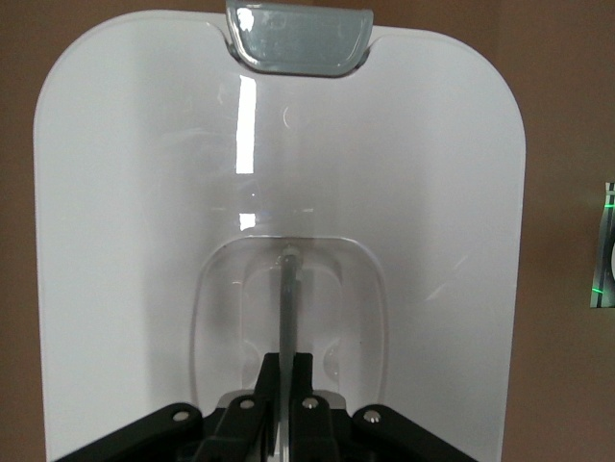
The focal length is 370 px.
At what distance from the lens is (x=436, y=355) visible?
0.190m

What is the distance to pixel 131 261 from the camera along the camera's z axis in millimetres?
176

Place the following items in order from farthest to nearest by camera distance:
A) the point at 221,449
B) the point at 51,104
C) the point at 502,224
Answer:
the point at 502,224, the point at 51,104, the point at 221,449

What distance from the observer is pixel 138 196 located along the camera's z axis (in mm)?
174

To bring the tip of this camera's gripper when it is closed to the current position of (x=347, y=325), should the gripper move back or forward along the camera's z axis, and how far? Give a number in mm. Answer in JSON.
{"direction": "forward", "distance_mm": 27}

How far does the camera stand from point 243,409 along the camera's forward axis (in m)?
0.115

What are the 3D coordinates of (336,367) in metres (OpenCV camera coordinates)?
(0.014, 0.068, 0.192)

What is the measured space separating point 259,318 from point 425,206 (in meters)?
0.098

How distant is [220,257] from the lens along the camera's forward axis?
7.31 inches

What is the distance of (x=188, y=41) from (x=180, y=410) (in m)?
0.147

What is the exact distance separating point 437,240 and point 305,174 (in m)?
0.073

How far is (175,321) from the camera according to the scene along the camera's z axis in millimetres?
185

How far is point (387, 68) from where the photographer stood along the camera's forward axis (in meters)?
0.170

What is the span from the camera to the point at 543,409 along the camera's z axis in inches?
21.39

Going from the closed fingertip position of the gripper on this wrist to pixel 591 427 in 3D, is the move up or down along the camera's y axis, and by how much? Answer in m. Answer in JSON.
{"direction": "down", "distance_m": 0.233}

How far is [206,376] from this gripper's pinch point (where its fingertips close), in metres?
0.051

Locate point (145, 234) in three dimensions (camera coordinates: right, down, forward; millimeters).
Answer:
(-79, 0, 177)

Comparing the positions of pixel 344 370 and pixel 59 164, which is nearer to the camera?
pixel 59 164

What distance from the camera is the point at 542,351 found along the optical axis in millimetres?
531

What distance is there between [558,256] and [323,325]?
475mm

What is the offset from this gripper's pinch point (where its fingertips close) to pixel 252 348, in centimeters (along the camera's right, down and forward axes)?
(-1.9, -0.5, 2.4)

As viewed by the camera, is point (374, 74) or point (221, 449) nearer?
point (221, 449)

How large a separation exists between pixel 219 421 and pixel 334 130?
0.424 feet

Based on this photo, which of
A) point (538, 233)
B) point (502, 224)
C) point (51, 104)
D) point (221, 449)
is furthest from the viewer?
point (538, 233)

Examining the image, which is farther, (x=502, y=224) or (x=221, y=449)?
(x=502, y=224)

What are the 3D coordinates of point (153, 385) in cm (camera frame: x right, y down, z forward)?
(-7.7, 7.3, 18.0)

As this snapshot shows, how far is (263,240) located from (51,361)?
109mm
